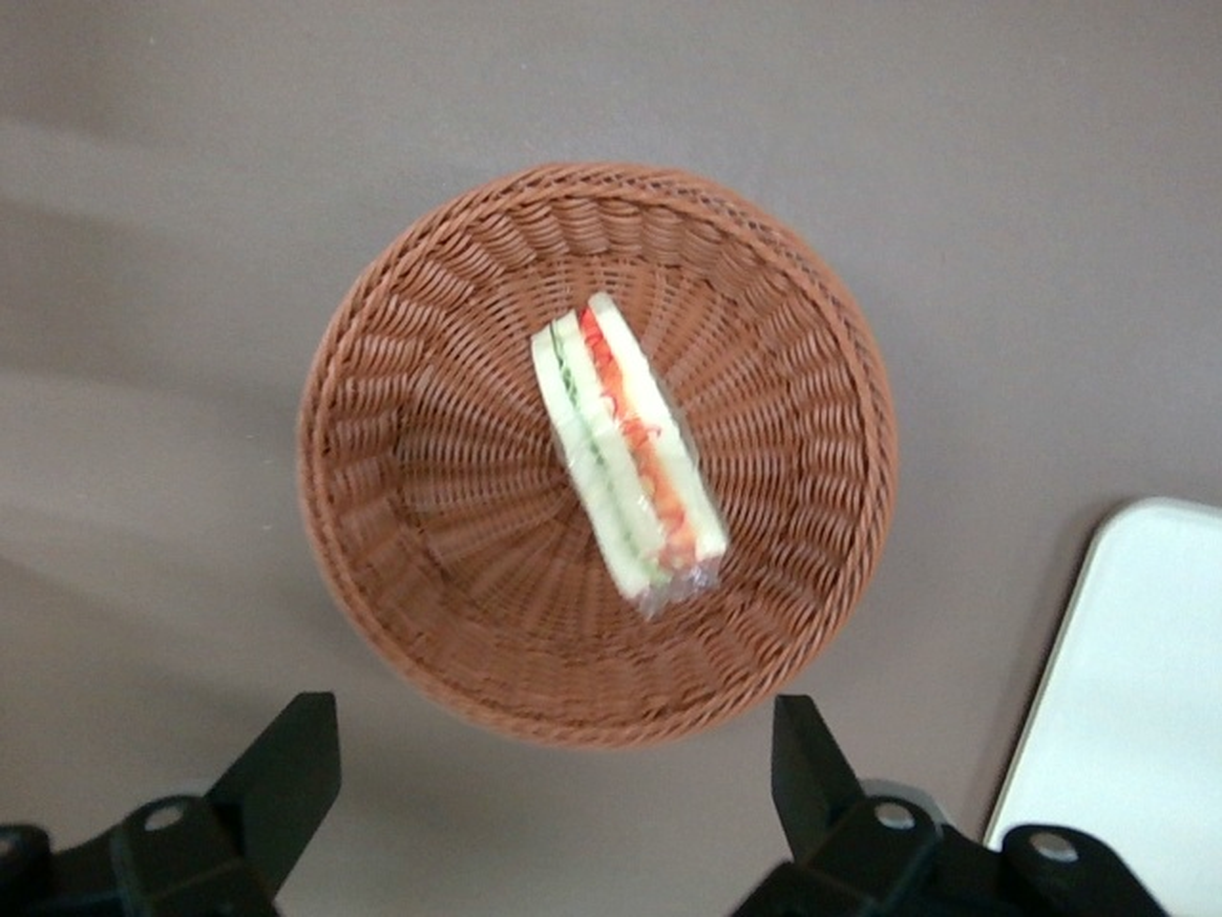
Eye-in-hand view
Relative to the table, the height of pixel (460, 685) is 4.9 cm.
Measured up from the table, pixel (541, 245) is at 2.3 cm.
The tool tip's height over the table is 26.0 cm.
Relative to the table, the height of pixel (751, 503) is 1.6 cm.
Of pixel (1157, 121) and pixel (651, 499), pixel (1157, 121) is lower.
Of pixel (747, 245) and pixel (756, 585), pixel (756, 585) is lower.
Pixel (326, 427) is 5.4 cm above the table.
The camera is 40.9 cm above the table.
